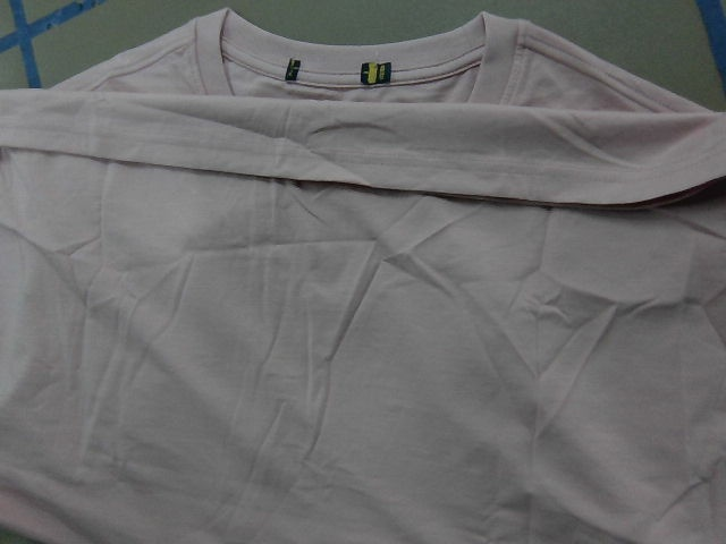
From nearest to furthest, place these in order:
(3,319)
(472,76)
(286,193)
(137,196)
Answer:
1. (472,76)
2. (286,193)
3. (137,196)
4. (3,319)

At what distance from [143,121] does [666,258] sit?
309mm

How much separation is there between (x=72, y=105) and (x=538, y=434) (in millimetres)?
350

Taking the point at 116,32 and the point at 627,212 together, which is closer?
the point at 627,212

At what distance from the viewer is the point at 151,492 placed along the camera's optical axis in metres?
0.327

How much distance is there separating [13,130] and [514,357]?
0.358 meters

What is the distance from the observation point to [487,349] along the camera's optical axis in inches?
10.96

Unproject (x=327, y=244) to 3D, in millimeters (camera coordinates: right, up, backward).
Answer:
(-21, 15, -300)

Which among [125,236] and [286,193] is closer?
[286,193]

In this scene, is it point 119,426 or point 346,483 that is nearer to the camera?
point 346,483

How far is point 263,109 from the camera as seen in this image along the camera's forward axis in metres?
0.308

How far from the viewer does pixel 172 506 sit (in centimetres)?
32.3

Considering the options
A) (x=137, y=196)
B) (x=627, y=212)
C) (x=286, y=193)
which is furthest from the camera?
(x=137, y=196)

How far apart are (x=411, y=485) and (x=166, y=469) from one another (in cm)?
15.3

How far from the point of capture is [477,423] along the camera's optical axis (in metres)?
0.279

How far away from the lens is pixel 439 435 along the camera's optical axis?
0.932 feet

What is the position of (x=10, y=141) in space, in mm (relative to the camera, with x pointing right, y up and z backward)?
(-242, 89, -357)

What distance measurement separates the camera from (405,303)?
0.951 feet

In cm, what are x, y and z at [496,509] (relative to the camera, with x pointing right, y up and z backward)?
(7.0, -12.6, -27.7)

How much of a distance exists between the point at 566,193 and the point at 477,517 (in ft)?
0.580

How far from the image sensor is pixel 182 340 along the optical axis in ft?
1.056

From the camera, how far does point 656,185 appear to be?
0.257 m

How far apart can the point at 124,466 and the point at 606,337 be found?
29.6 centimetres
